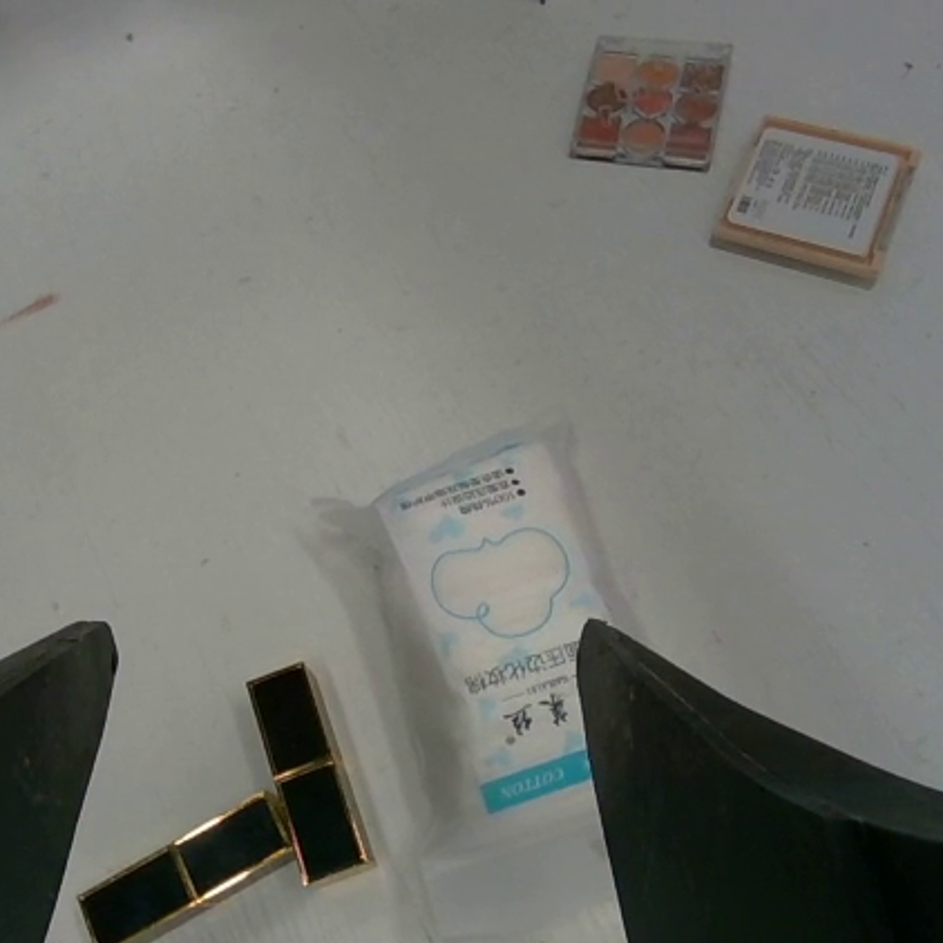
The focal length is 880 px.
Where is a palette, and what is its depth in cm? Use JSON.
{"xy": [651, 106], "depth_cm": 41.8}
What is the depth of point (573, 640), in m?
0.290
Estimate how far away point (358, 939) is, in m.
0.300
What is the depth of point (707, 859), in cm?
9.4
